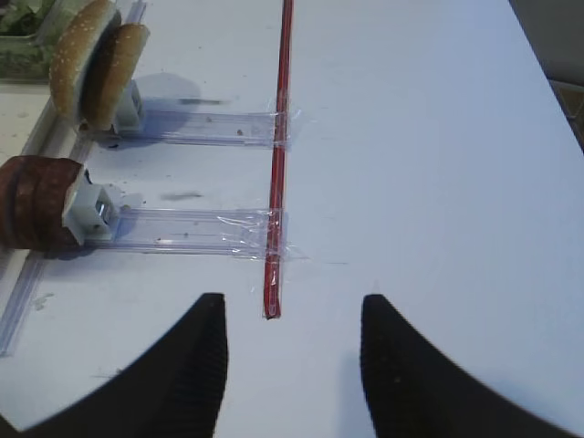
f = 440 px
### How far ahead of the fingertips is the red strip @ <276, 183>, measured along the gripper's pointing direction?
I'd say 24.7 cm.

### gripper to the red strip @ <276, 183>: go left or go right?
Left, that's it.

